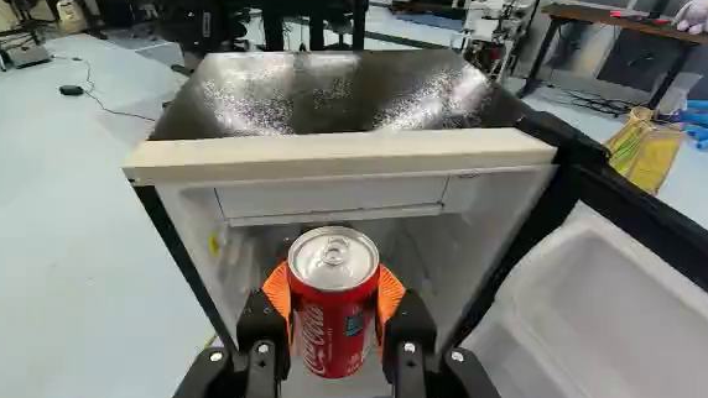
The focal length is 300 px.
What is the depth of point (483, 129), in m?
0.331
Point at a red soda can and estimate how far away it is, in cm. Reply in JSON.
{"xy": [333, 310], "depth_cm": 14.6}
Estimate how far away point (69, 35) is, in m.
4.225
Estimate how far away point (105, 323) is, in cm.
101.1
